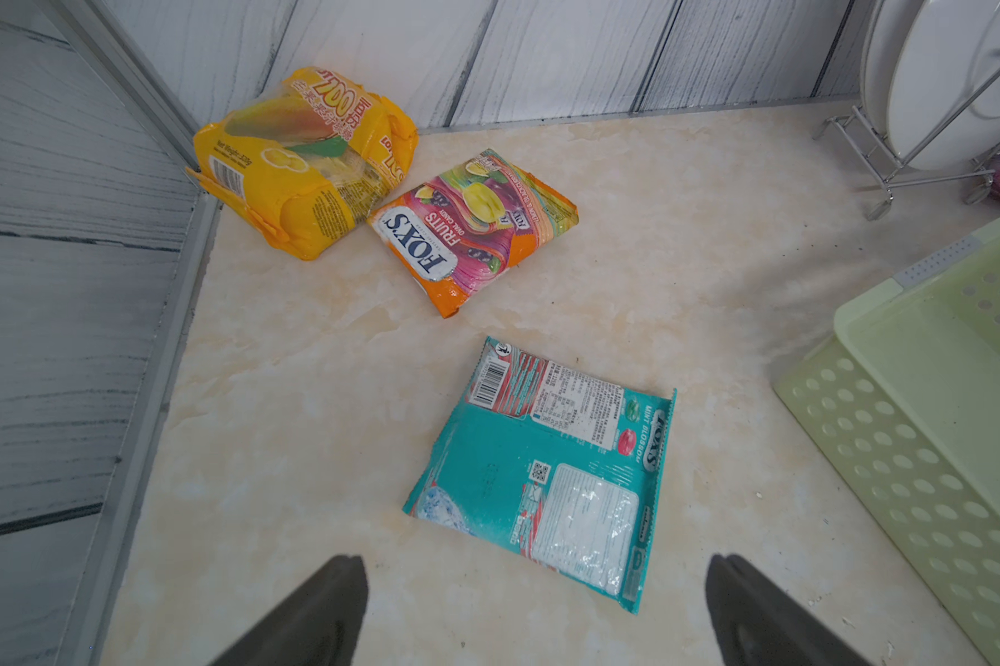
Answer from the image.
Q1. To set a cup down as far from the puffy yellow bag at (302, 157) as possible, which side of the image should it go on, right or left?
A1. Right.

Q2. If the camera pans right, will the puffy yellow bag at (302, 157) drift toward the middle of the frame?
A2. No.

